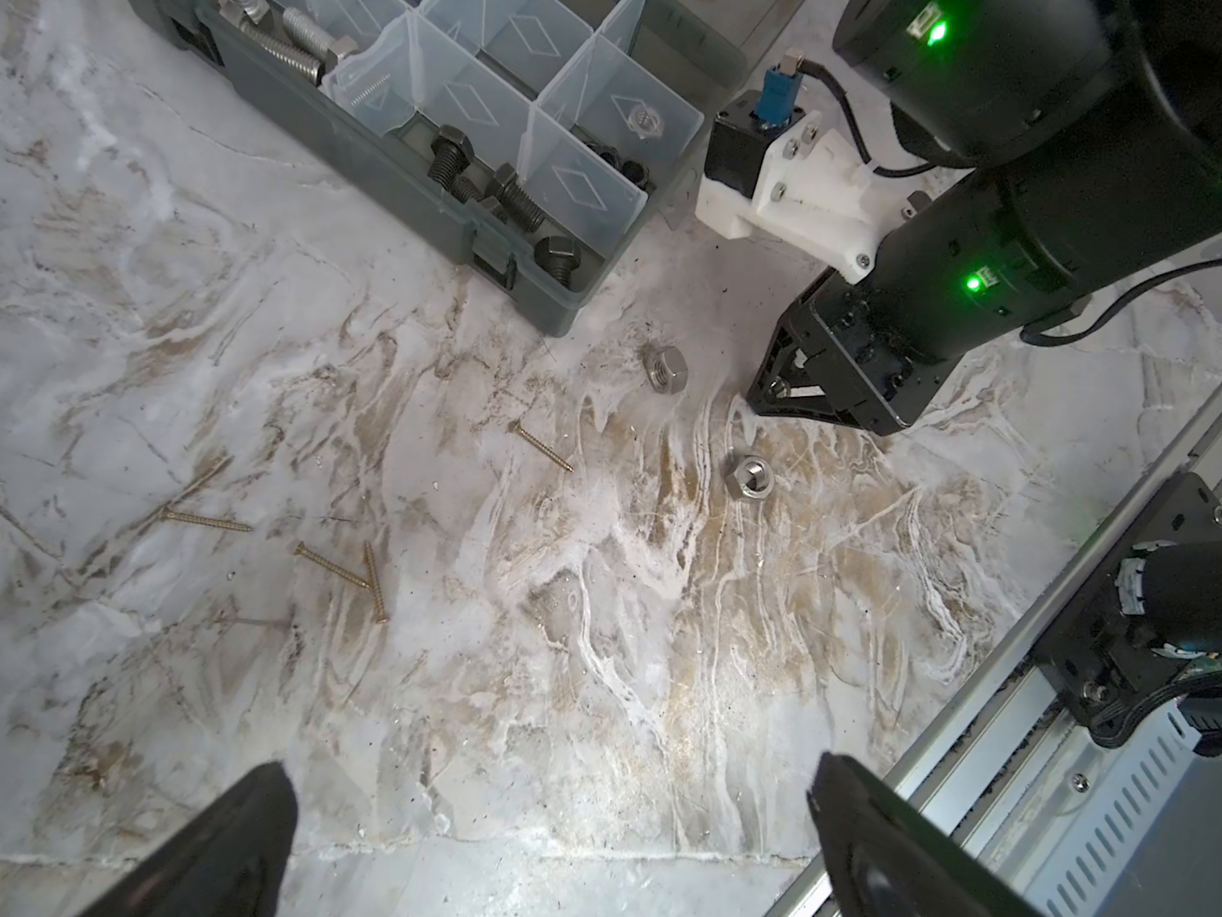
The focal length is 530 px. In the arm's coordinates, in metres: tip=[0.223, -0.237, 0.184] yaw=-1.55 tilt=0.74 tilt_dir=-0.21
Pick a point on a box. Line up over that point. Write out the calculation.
Box: at (352, 151)
Spot straight below the gripper: (481, 695)
Error right in the image ≈ -0.076 m
Error up in the image ≈ 0.253 m
Image right, in the arm's axes = (cos(yaw), sin(yaw)) = (cos(-1.55), sin(-1.55)) = (0.021, -1.000)
Image up, in the arm's axes = (-sin(yaw), cos(yaw)) = (1.000, 0.021)
Move = error right * image right + error up * image up = -0.076 * (0.021, -1.000) + 0.253 * (1.000, 0.021) = (0.251, 0.081) m
New position = tip + move = (0.223, -0.237) + (0.251, 0.081) = (0.474, -0.156) m
Distance to move = sqrt(0.251^2 + 0.081^2) = 0.264 m
Lined up to begin with (within 0.02 m)? 0.264 >= 0.02, so no
